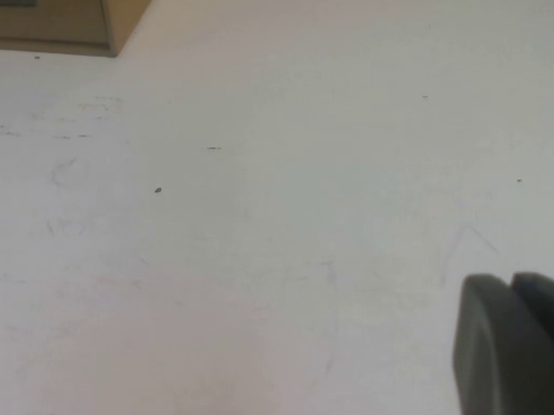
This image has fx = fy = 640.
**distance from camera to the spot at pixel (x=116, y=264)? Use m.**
0.305 meters.

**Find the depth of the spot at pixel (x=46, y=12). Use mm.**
434 millimeters.

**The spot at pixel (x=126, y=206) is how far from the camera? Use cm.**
33.6 centimeters.

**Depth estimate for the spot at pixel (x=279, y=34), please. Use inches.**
19.0 inches.

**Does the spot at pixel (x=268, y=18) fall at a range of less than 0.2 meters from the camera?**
No.

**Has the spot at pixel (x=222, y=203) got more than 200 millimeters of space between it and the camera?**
Yes.

